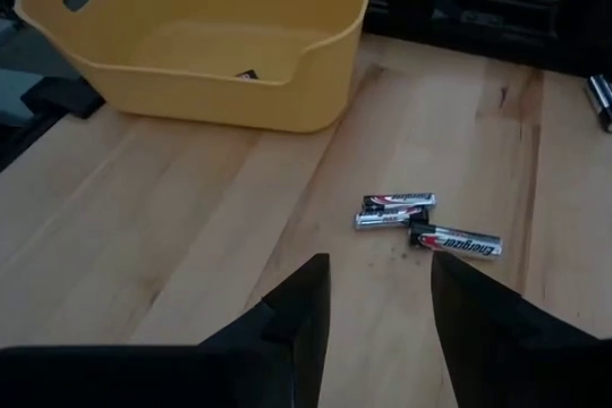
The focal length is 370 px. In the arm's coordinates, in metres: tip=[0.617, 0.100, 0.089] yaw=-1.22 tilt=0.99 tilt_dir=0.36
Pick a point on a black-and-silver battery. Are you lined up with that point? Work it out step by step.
Black-and-silver battery: pixel (600, 92)
Spot straight below the gripper: (362, 350)
Error right in the image ~ 0.184 m
Error up in the image ~ 0.179 m
Image right, in the arm's axes = (cos(yaw), sin(yaw)) = (cos(-1.22), sin(-1.22)) = (0.344, -0.939)
Image up, in the arm's axes = (-sin(yaw), cos(yaw)) = (0.939, 0.344)
Move = error right * image right + error up * image up = 0.184 * (0.344, -0.939) + 0.179 * (0.939, 0.344) = (0.231, -0.111) m
Target = tip + move = (0.617, 0.100) + (0.231, -0.111) = (0.848, -0.011) m
Length of the move = sqrt(0.231**2 + (-0.111)**2) = 0.256 m
Lined up (within 0.02 m)? 0.256 >= 0.02, so no
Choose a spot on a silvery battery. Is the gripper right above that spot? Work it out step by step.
Silvery battery: pixel (388, 202)
Spot straight below the gripper: (362, 350)
Error right in the image ~ 0.019 m
Error up in the image ~ 0.083 m
Image right, in the arm's axes = (cos(yaw), sin(yaw)) = (cos(-1.22), sin(-1.22)) = (0.344, -0.939)
Image up, in the arm's axes = (-sin(yaw), cos(yaw)) = (0.939, 0.344)
Move = error right * image right + error up * image up = 0.019 * (0.344, -0.939) + 0.083 * (0.939, 0.344) = (0.084, 0.011) m
Target = tip + move = (0.617, 0.100) + (0.084, 0.011) = (0.701, 0.111) m
Length of the move = sqrt(0.084**2 + 0.011**2) = 0.085 m
Lined up (within 0.02 m)? 0.085 >= 0.02, so no
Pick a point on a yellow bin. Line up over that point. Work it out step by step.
Yellow bin: pixel (164, 52)
Spot straight below the gripper: (362, 350)
Error right in the image ~ -0.159 m
Error up in the image ~ 0.239 m
Image right, in the arm's axes = (cos(yaw), sin(yaw)) = (cos(-1.22), sin(-1.22)) = (0.344, -0.939)
Image up, in the arm's axes = (-sin(yaw), cos(yaw)) = (0.939, 0.344)
Move = error right * image right + error up * image up = -0.159 * (0.344, -0.939) + 0.239 * (0.939, 0.344) = (0.170, 0.232) m
Target = tip + move = (0.617, 0.100) + (0.170, 0.232) = (0.787, 0.332) m
Length of the move = sqrt(0.170**2 + 0.232**2) = 0.288 m
Lined up before moving (within 0.02 m)? 0.288 >= 0.02, so no
